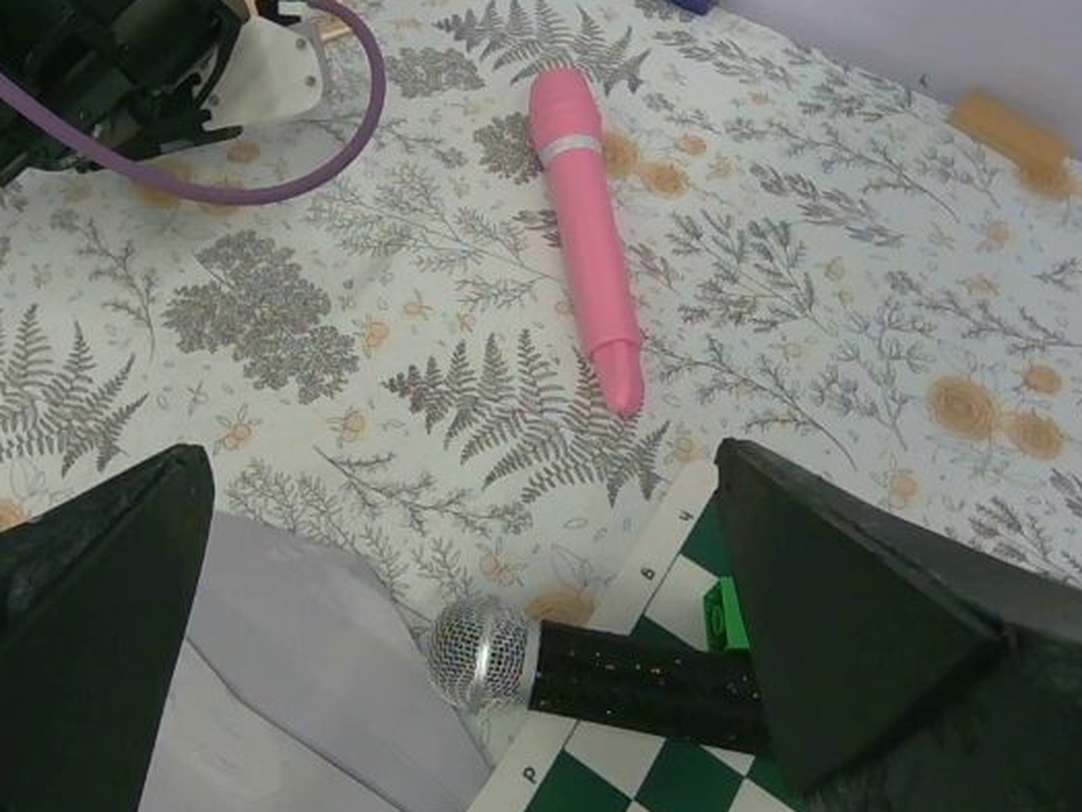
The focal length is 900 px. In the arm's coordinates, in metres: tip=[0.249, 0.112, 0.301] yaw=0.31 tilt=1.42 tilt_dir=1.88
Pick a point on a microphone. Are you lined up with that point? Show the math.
Microphone: pixel (583, 674)
Going straight down, the gripper lands at: (462, 732)
Offset right in the image ≈ 0.052 m
Offset up in the image ≈ 0.018 m
Image right, in the arm's axes = (cos(yaw), sin(yaw)) = (cos(0.31), sin(0.31)) = (0.952, 0.305)
Image up, in the arm's axes = (-sin(yaw), cos(yaw)) = (-0.305, 0.952)
Move = offset right × image right + offset up × image up = 0.052 × (0.952, 0.305) + 0.018 × (-0.305, 0.952) = (0.044, 0.033) m
Goal = tip + move = (0.249, 0.112) + (0.044, 0.033) = (0.293, 0.145) m
Length of the move = √(0.044² + 0.033²) = 0.055 m
Lined up (within 0.02 m)? 0.055 ≥ 0.02, so no
